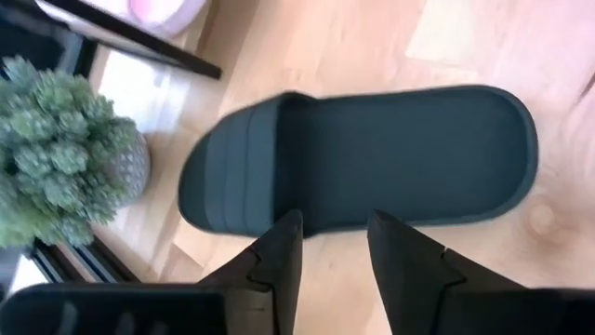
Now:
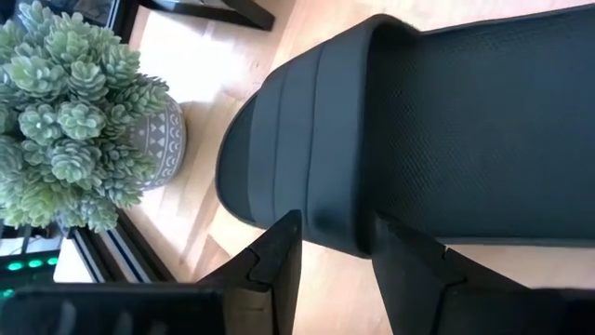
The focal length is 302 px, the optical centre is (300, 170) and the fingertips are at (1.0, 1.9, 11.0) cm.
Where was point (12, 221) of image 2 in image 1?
[4, 242]
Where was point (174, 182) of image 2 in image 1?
[139, 202]
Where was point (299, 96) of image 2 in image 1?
[238, 142]
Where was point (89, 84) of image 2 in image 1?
[76, 130]
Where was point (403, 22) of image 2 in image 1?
[305, 95]
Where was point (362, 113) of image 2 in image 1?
[276, 157]
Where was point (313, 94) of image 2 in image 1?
[247, 142]
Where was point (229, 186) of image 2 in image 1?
[189, 203]
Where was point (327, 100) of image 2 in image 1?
[255, 147]
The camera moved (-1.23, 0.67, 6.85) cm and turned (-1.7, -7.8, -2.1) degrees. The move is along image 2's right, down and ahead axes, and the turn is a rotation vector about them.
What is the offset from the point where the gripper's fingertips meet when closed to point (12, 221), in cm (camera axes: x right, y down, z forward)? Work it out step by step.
In image 1: (4, 242)
Lens distortion: small
With the camera's turn undone = (4, 242) rotated by (1.7, 7.8, 2.1) degrees = (75, 216)
Parallax in x = 75 - 12 = 63 px
Pixels from centre = 75 - 300 = -225 px
Depth = (focal length * move right - pixels from centre * move ahead) / parallax = (302 * (-1.23) - (-225) * 6.85) / 63 = (-371.46 - (-1541.25)) / 63 = 1169.79 / 63 = 18.6 cm
Right of the camera: about -17.9 cm
Down from the camera: about 3.1 cm
Offset = (right, down, depth) - fingertips = (-17.9, 3.1, 18.6) - (1.0, 1.9, 11.0) = (-18.9, 1.2, 7.6) cm
Would the fingertips close on that exact spot? no
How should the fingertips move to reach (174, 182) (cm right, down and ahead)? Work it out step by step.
In image 1: (139, 202)
Lens distortion: small
With the camera's turn undone = (139, 202) rotated by (1.7, 7.8, 2.1) degrees = (188, 186)
Parallax in x = 188 - 174 = 14 px
Pixels from centre = 188 - 300 = -112 px
Depth = (focal length * move right - pixels from centre * move ahead) / parallax = (302 * (-1.23) - (-112) * 6.85) / 14 = (-371.46 - (-767.2)) / 14 = 395.74 / 14 = 28.3 cm
Right of the camera = (x - centre x) * depth / focal length = (174 - 300) * 28.3 / 302 = -11.8 cm
Down from the camera = (y - centre y) * depth / focal length = (182 - 170) * 28.3 / 302 = 1.1 cm
Offset = (right, down, depth) - fingertips = (-11.8, 1.1, 28.3) - (1.0, 1.9, 11.0) = (-12.8, -0.8, 17.3) cm
Would the fingertips close on that exact spot? no
